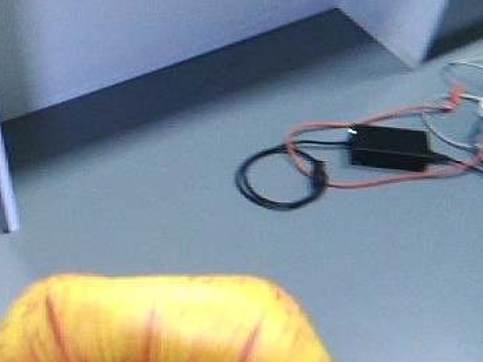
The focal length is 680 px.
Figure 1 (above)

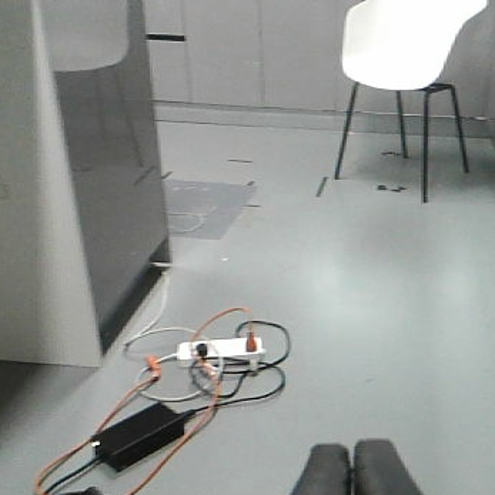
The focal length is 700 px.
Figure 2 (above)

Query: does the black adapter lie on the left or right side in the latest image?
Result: left
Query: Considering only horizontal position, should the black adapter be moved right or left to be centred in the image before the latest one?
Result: left
